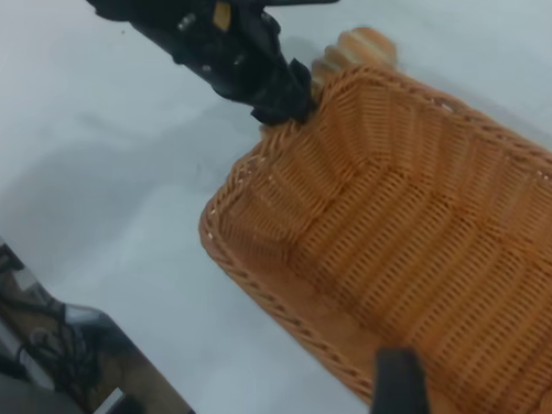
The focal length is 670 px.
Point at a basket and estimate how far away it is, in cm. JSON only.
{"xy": [281, 275], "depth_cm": 50.5}
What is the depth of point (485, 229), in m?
0.52
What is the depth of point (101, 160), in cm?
64.0
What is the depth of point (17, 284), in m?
1.45
